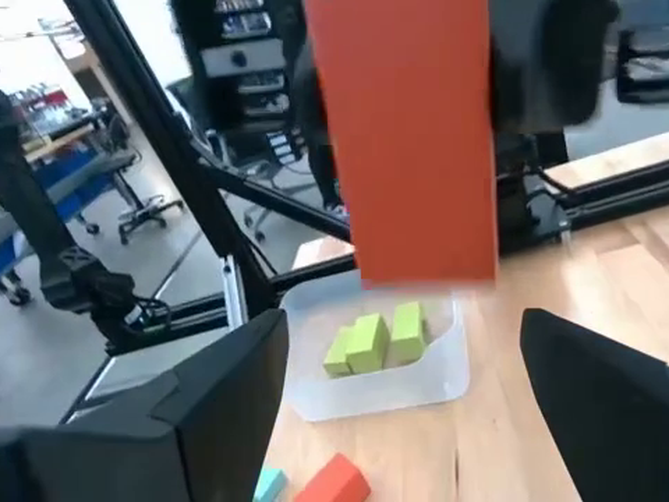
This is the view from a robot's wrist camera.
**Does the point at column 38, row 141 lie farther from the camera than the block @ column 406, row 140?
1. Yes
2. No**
1.

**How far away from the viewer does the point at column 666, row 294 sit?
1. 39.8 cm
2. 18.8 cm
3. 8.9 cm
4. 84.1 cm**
1.

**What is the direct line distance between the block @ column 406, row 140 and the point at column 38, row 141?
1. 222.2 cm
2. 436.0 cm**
2.

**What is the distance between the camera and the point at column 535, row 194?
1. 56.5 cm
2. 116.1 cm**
1.

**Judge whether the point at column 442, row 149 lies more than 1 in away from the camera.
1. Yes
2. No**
1.

